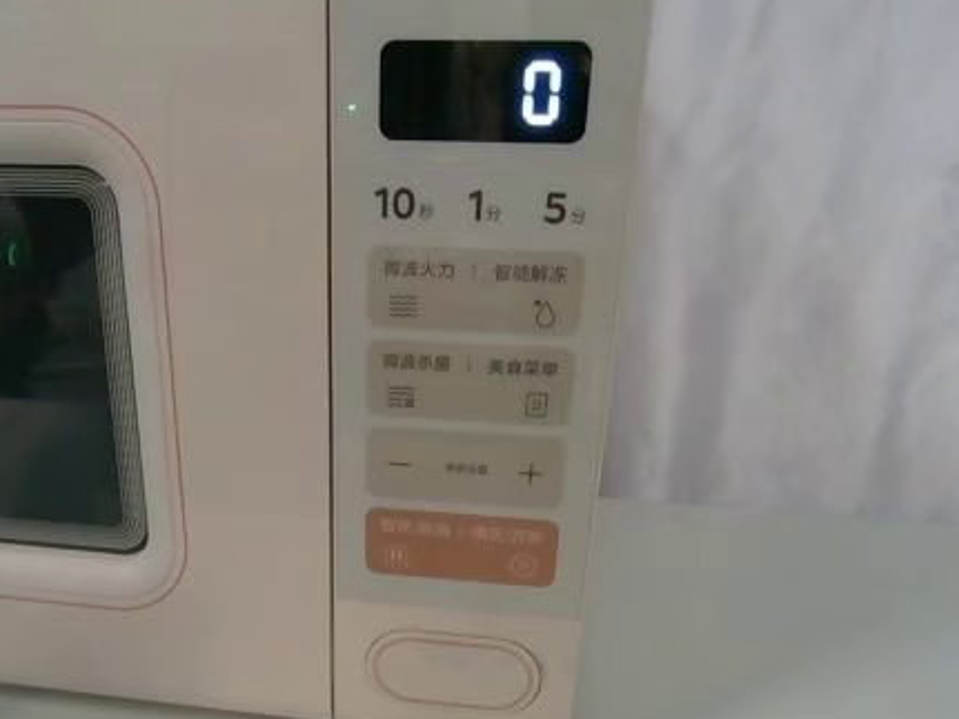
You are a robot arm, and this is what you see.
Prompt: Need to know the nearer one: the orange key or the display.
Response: Going with the display.

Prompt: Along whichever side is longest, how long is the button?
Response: That's around 0.058 m.

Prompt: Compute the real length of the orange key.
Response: Roughly 0.058 m at its longest.

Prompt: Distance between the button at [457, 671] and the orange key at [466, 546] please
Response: That's roughly 0.047 m.

